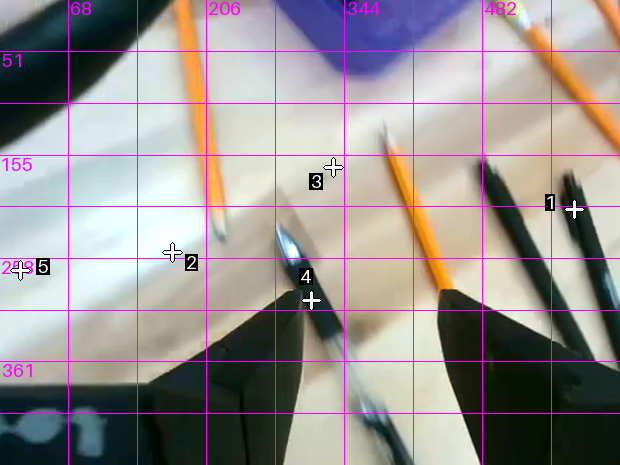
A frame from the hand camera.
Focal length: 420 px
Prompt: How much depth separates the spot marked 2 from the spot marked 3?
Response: 29mm behind.

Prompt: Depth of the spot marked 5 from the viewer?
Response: Depth: 163mm.

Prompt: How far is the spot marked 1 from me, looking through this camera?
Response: About 240mm from the camera.

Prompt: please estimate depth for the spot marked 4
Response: Roughly 185mm from the viewpoint.

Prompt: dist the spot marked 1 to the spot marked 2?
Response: approx 225mm

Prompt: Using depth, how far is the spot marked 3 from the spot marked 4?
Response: Roughly 67mm in a straight line.

